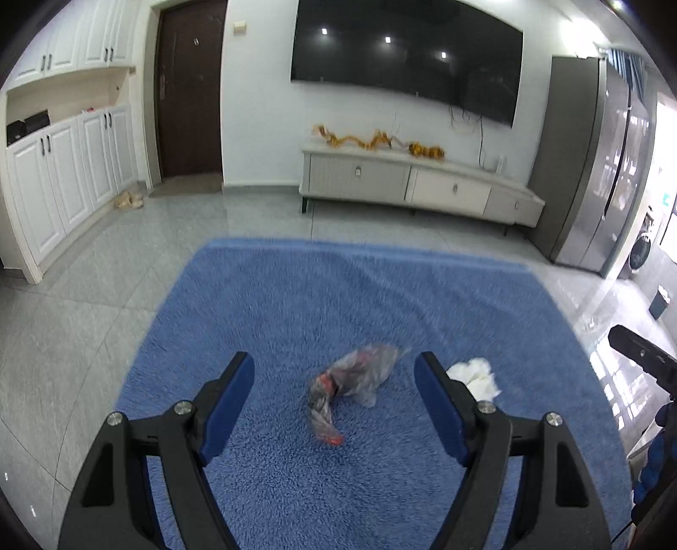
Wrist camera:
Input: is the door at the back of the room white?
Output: No, the door is dark brown.
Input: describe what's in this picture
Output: A living room seen past black gripper jaws with blue pads, with a crumpled plastic wrapper and a white tissue on a carpet, and a low console, a wall-mounted TV, a door and a large fridge behind.
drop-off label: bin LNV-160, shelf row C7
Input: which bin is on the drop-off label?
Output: The bin is LNV-160.
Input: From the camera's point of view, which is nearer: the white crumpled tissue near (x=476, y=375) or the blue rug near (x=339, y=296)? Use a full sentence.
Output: For the white crumpled tissue near (x=476, y=375) versus the blue rug near (x=339, y=296), closer to the camera is the white crumpled tissue.
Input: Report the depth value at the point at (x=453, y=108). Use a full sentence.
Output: The z-distance from the camera to the point at (x=453, y=108) is 52.4 in.
